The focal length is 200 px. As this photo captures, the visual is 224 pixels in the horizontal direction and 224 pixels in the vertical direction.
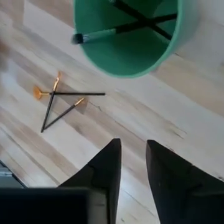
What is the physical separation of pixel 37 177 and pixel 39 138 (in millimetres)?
141

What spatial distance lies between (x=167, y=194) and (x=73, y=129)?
0.338m

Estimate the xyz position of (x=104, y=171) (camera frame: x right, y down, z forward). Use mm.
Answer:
(-3, 20, 69)

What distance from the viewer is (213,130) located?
9.90 inches

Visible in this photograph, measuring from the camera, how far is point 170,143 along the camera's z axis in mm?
291

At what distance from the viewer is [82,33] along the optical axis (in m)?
0.161

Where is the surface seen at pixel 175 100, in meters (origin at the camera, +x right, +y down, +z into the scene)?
(0.084, -0.015, 0.266)

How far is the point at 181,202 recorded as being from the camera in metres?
0.062

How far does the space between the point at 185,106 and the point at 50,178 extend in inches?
15.77

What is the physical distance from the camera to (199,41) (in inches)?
8.94

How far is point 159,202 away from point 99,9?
0.152m

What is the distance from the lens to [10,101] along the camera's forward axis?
1.613 feet

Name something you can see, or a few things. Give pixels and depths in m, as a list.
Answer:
- green cup (128, 37): 0.191 m

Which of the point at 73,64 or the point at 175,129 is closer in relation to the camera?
the point at 175,129

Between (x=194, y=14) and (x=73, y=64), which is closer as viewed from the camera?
(x=194, y=14)

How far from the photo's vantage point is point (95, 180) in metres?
0.063

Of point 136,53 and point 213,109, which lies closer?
point 136,53

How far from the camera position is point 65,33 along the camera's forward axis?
33.1 centimetres
